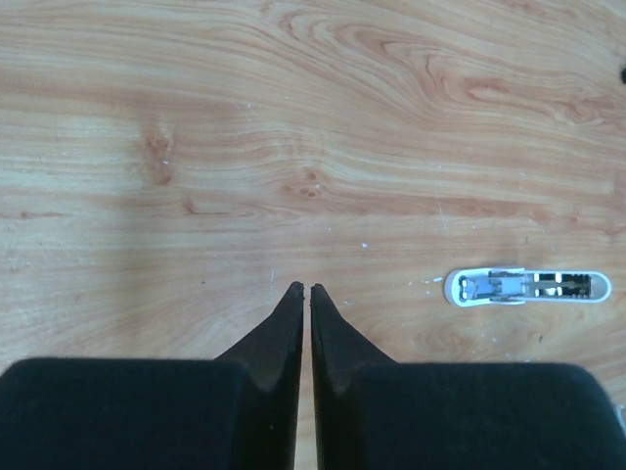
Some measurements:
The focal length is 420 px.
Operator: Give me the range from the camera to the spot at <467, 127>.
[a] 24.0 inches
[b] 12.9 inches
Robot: b
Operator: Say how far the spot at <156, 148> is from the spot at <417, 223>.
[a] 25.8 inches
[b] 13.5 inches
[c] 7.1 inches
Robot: c
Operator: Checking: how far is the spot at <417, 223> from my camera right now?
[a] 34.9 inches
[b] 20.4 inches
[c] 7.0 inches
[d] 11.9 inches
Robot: d
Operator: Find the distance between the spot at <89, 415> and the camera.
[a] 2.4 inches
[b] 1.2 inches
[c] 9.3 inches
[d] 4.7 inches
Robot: b
